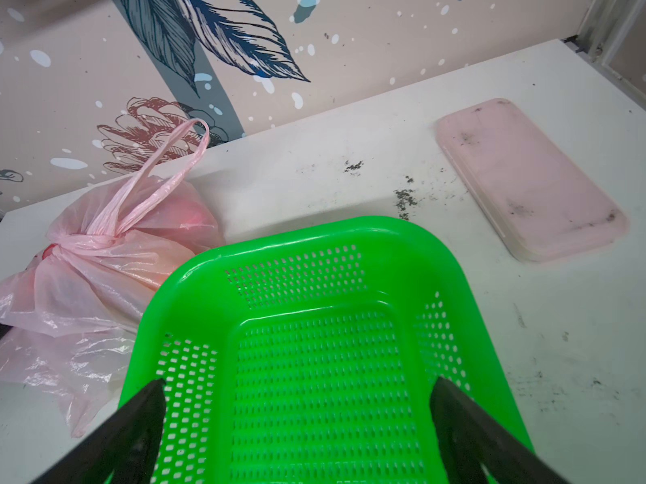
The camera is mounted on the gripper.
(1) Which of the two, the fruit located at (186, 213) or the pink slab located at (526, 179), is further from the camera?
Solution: The fruit is deeper.
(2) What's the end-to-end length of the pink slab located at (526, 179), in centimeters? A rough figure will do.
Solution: 20 cm, roughly.
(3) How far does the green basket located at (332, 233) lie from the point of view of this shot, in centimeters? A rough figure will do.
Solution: Looks like 24 cm.
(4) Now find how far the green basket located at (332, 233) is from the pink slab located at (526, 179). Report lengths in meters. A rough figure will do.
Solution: About 0.22 m, straight-line.
